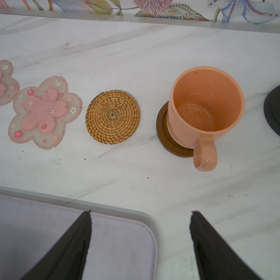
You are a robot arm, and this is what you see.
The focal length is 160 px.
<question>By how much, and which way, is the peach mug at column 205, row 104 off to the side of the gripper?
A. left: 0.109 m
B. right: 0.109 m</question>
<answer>B.</answer>
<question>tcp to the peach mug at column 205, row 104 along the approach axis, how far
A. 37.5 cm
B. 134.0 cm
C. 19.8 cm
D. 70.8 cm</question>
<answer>C.</answer>
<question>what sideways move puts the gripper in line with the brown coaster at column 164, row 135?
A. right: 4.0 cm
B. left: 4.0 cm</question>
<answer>A.</answer>
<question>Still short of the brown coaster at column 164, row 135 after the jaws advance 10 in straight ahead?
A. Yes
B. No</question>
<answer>B.</answer>
